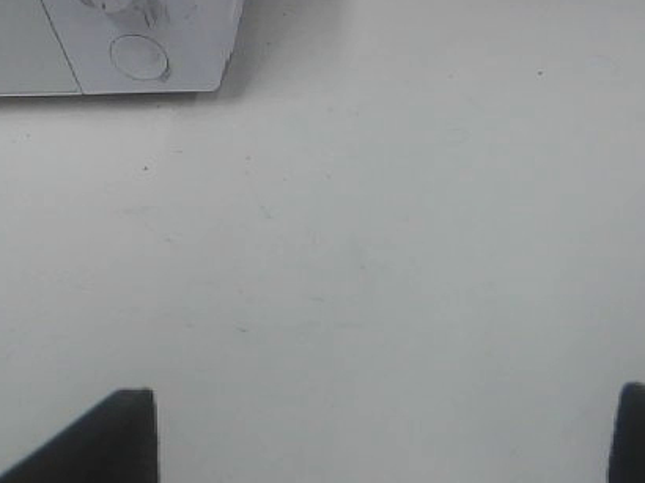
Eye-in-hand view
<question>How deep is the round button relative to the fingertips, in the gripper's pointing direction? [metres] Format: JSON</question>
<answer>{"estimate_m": 0.411}</answer>
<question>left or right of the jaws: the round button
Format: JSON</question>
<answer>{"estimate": "left"}</answer>
